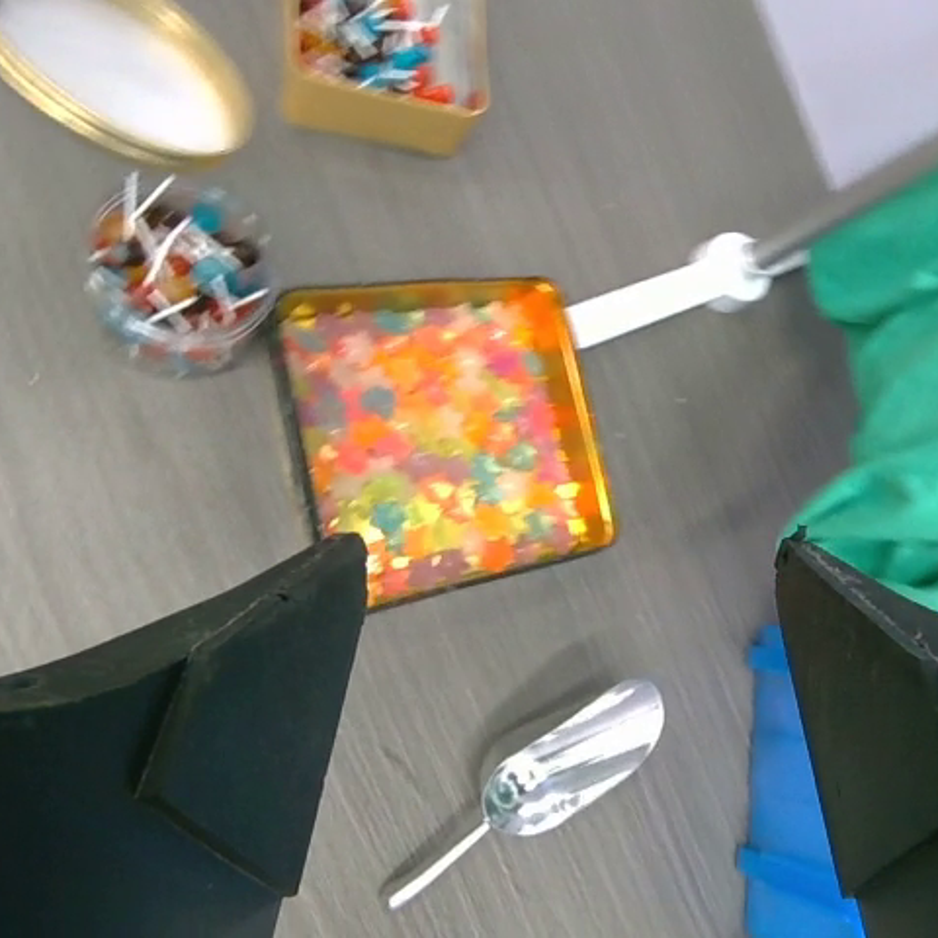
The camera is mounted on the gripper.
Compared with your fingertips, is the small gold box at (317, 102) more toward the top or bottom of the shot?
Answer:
top
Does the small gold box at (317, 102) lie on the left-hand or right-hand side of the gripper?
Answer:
left
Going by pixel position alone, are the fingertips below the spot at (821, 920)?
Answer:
no
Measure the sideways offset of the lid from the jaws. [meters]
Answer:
left: 0.146m
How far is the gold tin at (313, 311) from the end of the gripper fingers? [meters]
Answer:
0.324m
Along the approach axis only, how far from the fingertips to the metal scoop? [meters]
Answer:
0.063m
